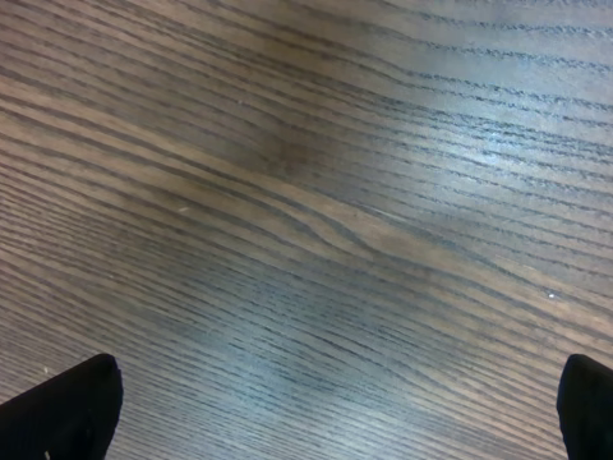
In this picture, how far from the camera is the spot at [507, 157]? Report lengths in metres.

0.146 m from the camera.

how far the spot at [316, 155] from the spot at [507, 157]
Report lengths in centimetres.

I get 7.0 cm.

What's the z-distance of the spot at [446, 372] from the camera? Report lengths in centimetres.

That's 16.9 cm.

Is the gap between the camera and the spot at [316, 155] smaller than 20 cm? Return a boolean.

True

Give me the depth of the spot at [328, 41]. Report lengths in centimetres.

Its depth is about 14.7 cm.

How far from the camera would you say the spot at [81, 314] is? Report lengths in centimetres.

Maybe 18.8 cm.

